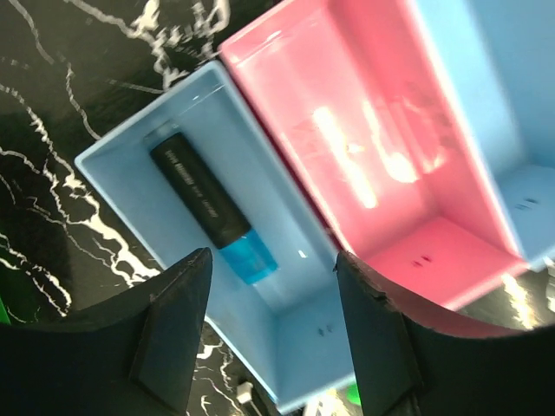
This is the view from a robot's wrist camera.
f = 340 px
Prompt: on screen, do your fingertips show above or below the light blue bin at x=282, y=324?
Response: above

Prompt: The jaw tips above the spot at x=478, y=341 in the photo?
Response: yes

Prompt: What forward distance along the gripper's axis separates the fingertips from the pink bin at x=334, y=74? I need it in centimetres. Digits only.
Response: 11.4

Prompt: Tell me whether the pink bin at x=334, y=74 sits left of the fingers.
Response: no

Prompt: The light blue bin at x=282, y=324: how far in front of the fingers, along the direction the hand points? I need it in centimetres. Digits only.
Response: 1.2

